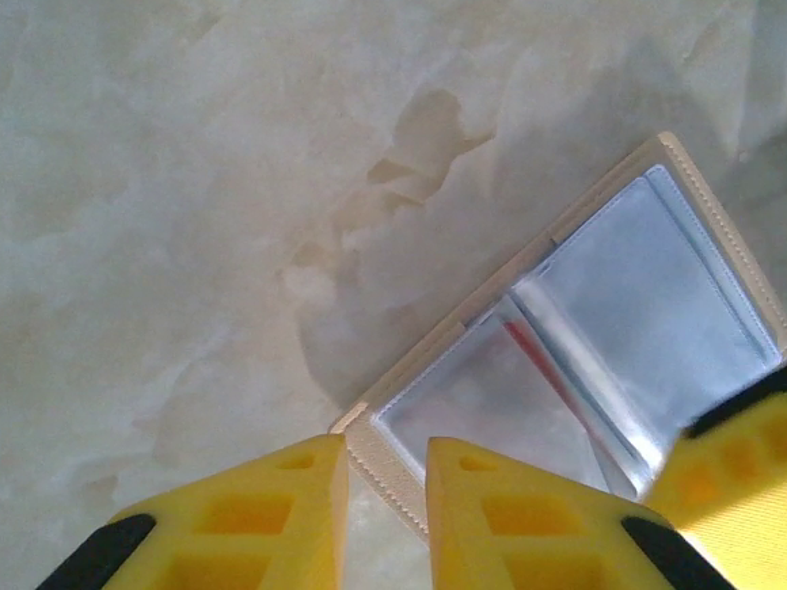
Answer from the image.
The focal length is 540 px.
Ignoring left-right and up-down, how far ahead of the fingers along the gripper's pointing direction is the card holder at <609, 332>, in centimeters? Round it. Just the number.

9

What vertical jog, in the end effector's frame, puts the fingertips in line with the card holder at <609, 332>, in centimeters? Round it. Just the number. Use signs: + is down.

3

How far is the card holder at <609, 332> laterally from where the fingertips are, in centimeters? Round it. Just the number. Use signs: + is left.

-8

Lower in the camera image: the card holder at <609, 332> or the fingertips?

the fingertips

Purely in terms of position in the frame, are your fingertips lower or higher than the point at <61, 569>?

higher

